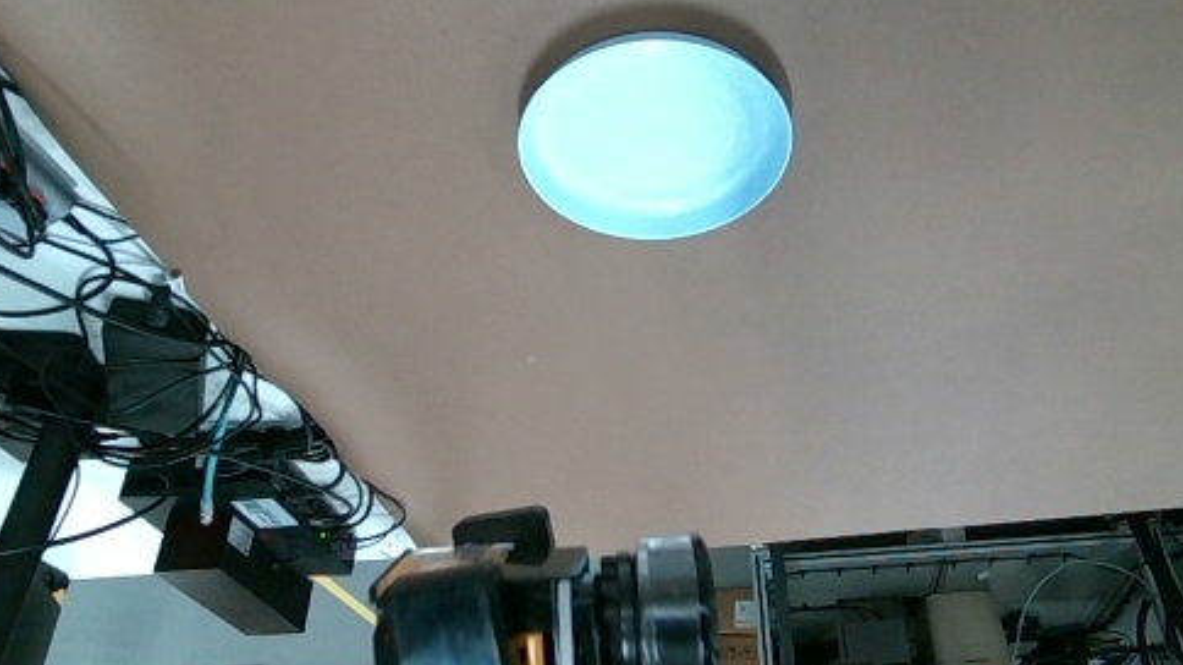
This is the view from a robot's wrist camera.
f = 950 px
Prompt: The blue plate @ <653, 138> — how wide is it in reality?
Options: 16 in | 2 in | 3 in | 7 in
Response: 7 in

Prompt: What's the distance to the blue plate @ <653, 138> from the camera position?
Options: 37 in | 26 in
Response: 26 in

